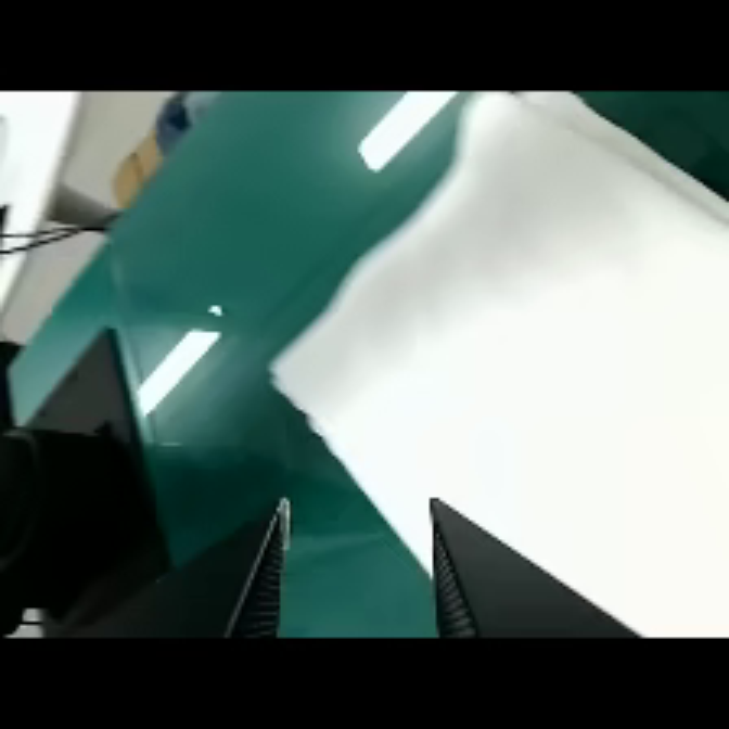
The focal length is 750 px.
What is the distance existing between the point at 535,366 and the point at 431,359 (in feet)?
0.198

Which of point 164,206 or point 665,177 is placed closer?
point 665,177

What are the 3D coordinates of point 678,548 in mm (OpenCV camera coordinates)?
(130, 51, 269)

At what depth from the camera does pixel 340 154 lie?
457 mm

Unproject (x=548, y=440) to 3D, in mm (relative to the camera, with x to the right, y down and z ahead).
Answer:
(97, 15, 312)

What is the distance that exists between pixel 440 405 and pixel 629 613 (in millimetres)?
127

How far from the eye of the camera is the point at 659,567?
0.272m

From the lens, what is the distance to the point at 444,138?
1.315 ft

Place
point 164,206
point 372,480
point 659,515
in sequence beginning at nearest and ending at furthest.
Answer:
point 659,515 → point 372,480 → point 164,206

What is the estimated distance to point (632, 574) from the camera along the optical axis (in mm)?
278

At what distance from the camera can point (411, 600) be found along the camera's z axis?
0.363m

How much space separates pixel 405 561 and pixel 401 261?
154 mm

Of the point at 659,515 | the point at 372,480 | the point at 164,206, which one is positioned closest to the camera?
the point at 659,515

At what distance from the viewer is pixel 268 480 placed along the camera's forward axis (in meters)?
0.457

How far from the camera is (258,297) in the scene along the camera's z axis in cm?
49.3

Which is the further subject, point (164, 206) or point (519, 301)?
point (164, 206)

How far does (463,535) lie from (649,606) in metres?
0.164

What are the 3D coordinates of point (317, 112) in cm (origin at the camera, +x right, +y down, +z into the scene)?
(0.1, -18.8, 48.0)

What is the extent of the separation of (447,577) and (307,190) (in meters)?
0.367

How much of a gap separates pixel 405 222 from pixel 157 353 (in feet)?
0.791

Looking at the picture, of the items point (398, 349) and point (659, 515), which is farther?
point (398, 349)

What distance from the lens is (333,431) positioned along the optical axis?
1.352ft

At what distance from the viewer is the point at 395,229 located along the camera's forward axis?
1.355ft
